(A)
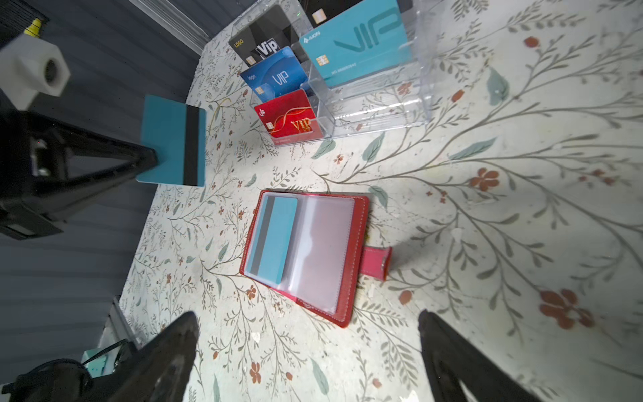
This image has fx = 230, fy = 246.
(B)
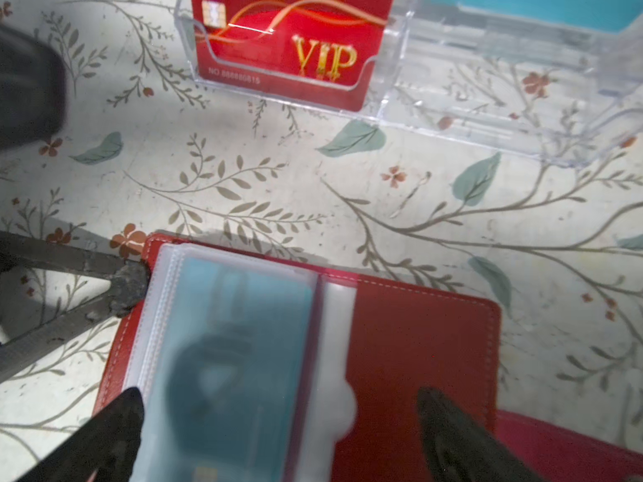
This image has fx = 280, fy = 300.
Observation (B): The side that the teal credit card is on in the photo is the left.
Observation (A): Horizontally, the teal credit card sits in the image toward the left.
